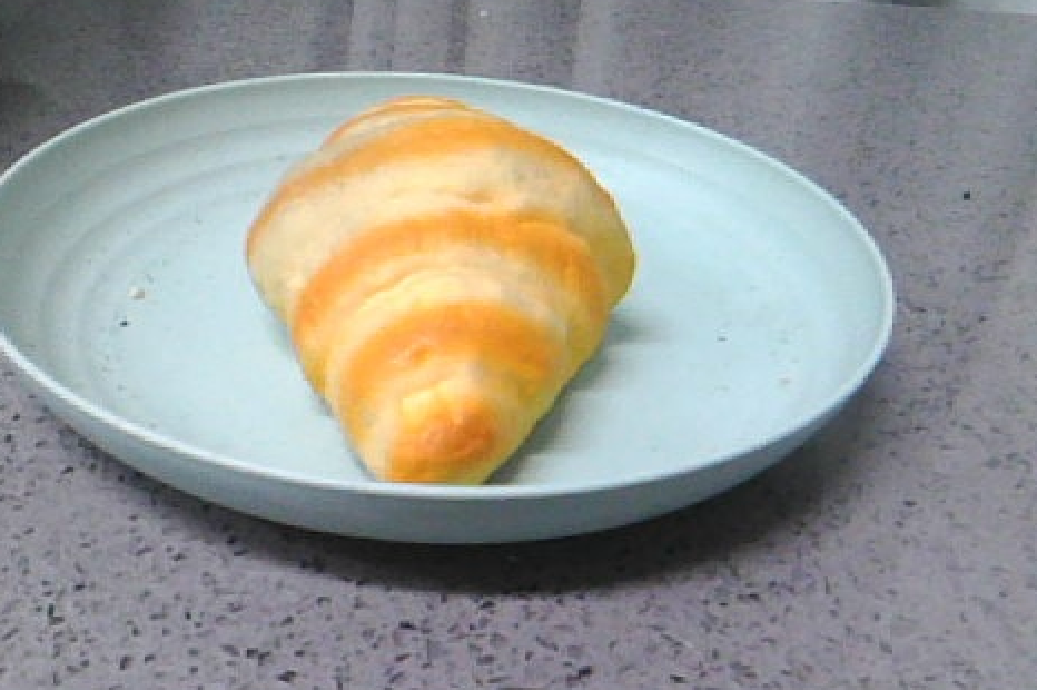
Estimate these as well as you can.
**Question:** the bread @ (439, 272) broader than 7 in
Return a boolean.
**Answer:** false

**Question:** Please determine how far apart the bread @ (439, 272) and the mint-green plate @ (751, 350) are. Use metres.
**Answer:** 0.086 m

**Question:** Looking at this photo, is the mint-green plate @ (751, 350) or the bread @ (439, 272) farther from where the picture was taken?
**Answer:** the mint-green plate

